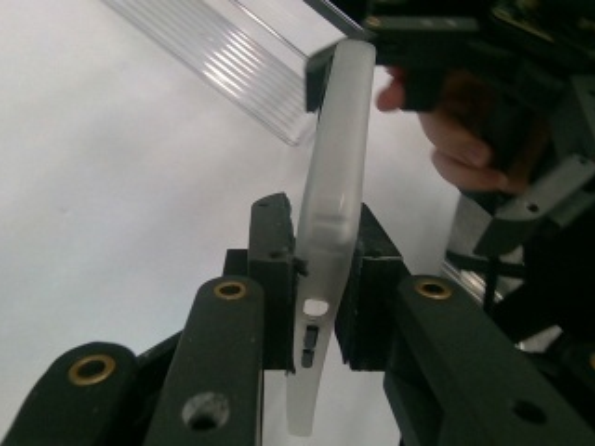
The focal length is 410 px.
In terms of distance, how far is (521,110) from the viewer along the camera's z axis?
0.198 meters

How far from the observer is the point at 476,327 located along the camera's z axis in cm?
6.3

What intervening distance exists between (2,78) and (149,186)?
11.5 centimetres

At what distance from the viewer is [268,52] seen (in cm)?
39.4

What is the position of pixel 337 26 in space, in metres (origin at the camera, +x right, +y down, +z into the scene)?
(0.047, -0.236, 0.489)

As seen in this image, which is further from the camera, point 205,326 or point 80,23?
point 80,23

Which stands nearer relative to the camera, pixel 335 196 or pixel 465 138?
pixel 335 196

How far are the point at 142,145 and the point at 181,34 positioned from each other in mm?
135

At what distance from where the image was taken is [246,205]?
0.954 ft

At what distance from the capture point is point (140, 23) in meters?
0.325

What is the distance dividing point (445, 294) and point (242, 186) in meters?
0.238

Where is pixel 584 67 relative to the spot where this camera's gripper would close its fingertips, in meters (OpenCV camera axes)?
(0.111, -0.063, 0.054)

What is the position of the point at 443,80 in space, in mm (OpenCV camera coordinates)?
(70, -69, 201)

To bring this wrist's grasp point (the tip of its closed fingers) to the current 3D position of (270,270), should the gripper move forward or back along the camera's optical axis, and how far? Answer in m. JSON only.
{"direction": "back", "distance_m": 0.036}

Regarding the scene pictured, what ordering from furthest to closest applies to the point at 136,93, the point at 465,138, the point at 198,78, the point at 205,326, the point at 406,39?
the point at 198,78
the point at 136,93
the point at 465,138
the point at 406,39
the point at 205,326

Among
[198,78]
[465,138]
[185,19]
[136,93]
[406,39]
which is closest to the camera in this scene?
[406,39]

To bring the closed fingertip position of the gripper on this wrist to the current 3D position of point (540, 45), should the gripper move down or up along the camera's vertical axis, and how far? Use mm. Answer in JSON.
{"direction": "up", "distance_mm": 74}

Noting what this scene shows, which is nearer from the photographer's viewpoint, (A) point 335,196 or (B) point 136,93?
(A) point 335,196

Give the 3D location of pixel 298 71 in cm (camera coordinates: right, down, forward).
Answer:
(0.0, -15.1, 40.4)

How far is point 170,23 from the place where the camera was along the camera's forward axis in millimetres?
344

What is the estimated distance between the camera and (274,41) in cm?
40.8

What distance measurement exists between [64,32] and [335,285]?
0.310 meters

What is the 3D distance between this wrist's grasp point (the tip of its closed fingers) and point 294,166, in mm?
230

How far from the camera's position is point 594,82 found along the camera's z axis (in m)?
0.163

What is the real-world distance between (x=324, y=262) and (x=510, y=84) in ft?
0.503

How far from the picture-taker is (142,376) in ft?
0.194

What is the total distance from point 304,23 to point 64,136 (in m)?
0.314
